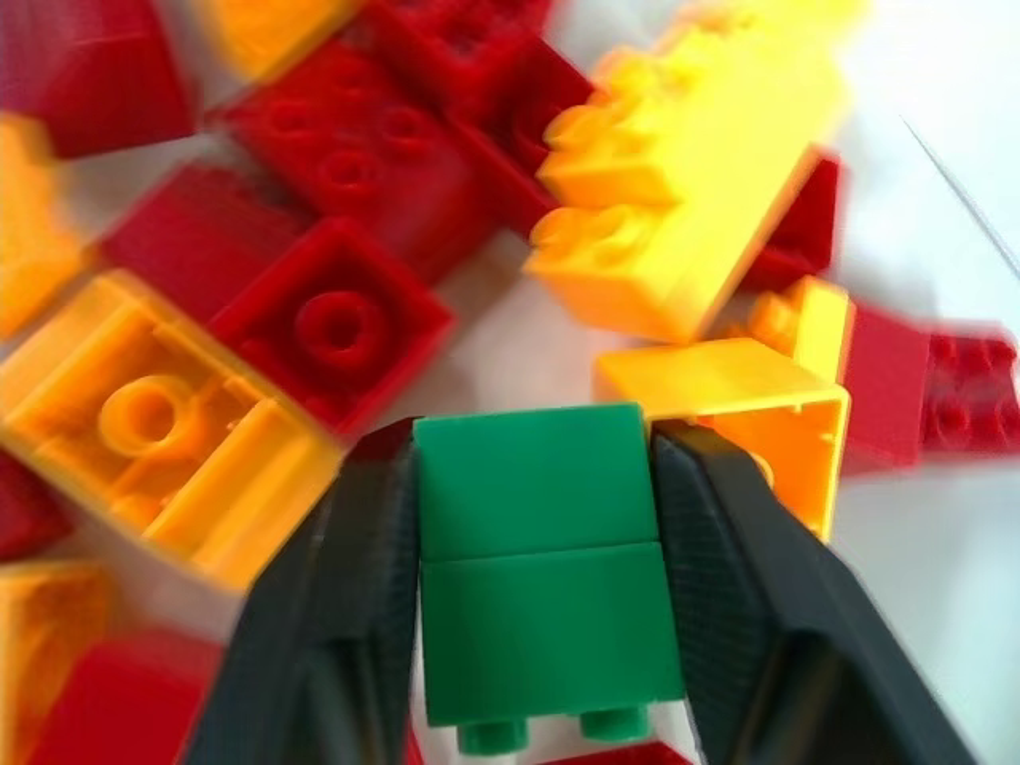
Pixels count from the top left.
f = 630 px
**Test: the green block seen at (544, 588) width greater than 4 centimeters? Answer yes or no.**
no

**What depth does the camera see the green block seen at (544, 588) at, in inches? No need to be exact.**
3

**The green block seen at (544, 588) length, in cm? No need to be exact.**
3

